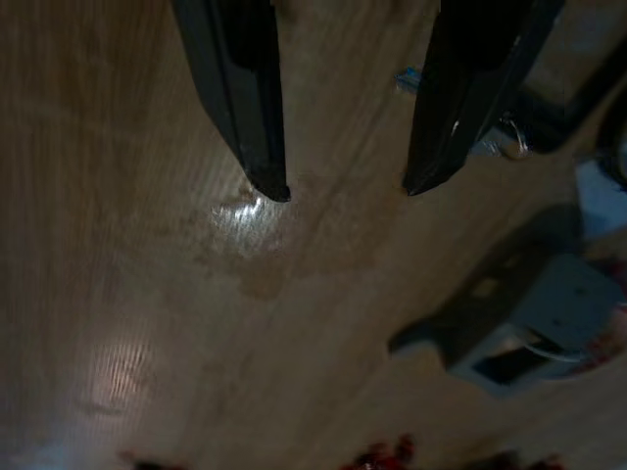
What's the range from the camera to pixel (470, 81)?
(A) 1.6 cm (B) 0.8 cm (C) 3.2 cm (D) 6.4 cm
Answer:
D
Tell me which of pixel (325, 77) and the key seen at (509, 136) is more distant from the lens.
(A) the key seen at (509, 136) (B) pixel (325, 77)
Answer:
A
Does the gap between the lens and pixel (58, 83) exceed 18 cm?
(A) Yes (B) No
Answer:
B
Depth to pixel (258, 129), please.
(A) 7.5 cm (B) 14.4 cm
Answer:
A
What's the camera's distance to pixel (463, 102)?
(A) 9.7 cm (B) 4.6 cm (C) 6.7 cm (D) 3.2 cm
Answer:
C
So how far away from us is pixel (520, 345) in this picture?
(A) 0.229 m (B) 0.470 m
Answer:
A
